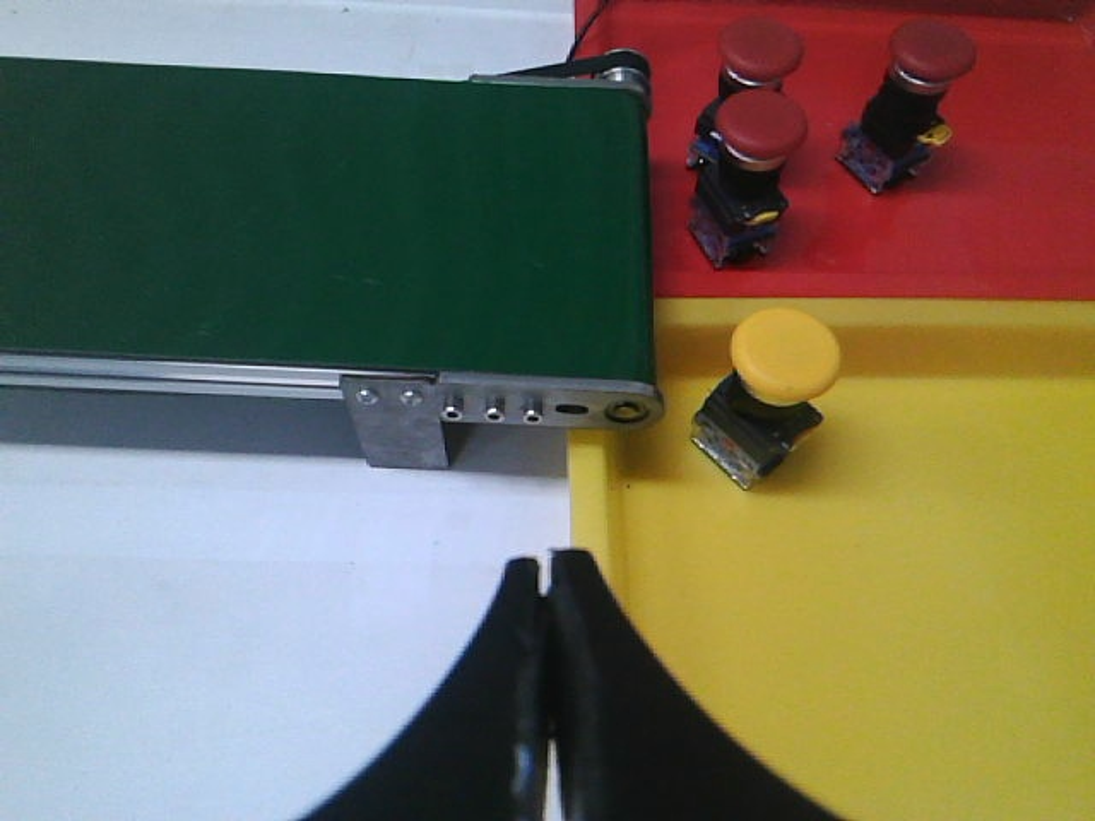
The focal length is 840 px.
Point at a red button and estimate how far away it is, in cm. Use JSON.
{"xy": [758, 47], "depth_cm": 37.2}
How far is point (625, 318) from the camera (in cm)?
30.5
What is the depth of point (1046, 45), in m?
0.502
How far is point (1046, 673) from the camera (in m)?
0.308
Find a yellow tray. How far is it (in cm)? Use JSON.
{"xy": [876, 614], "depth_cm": 31.9}
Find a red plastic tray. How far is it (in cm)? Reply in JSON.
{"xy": [994, 223], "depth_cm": 42.4}
